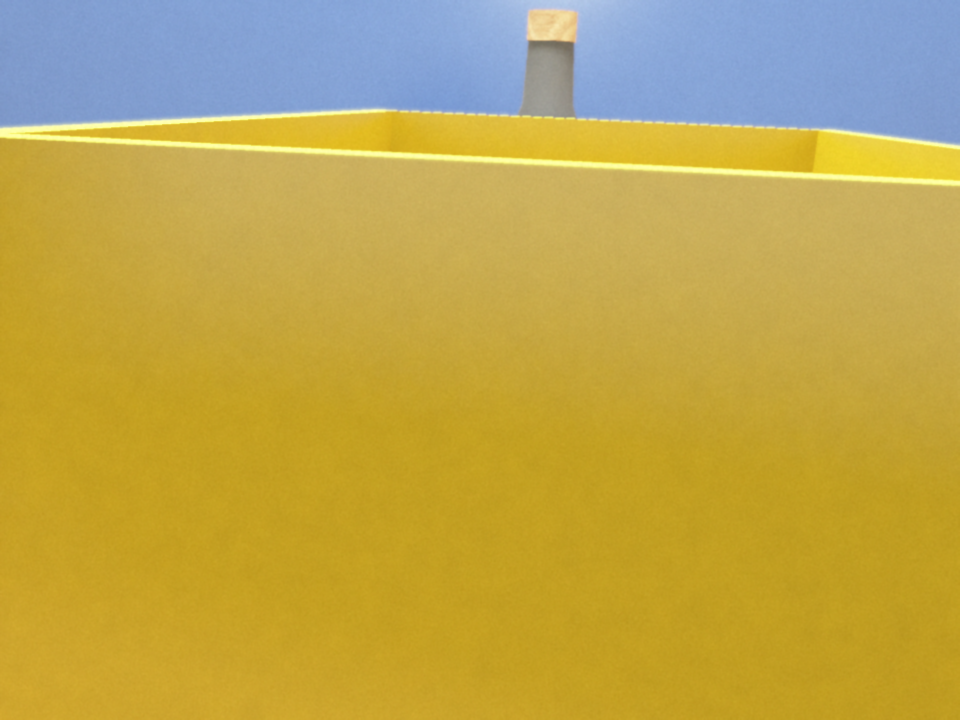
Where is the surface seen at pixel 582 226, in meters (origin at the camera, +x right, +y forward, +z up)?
(0.018, 0.158, 0.023)

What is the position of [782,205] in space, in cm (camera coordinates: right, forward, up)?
(5.1, 15.3, 2.6)

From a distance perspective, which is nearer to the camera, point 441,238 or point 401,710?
point 441,238

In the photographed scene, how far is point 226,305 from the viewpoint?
0.17m

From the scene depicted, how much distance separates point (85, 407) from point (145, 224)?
40 mm

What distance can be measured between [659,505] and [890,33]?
3969 millimetres

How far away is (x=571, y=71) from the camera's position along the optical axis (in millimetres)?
547

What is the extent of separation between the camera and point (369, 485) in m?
0.18

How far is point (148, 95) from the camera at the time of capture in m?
3.87

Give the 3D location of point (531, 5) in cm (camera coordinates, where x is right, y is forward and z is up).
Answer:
(20.9, 363.8, 143.7)

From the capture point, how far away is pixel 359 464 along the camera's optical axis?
17.5cm

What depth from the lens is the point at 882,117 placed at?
3647 millimetres

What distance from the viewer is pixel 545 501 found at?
0.17 m

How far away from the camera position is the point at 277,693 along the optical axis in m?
0.19

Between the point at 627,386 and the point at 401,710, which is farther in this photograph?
the point at 401,710

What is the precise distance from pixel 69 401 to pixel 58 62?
4.26 meters

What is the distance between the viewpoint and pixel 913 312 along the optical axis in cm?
15.5

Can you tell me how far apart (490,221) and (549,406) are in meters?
0.04

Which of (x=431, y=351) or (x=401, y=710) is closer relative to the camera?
(x=431, y=351)

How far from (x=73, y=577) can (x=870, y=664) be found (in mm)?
164

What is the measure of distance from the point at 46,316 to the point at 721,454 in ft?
0.43
